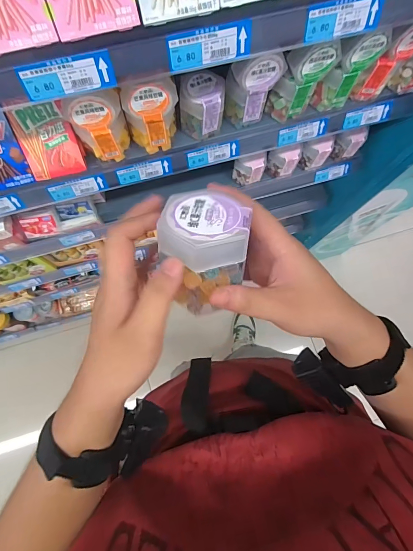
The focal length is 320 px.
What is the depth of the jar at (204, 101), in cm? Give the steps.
Edge pixels: (202, 70), (201, 140)
Actual size ≈ 11.8 cm
Size in the image = √((202 − 201)² + (140 − 70)²) = 70 px
Depth = focal length × actual size / size in the image = 320 × 11.8 / 70 = 53.9 cm
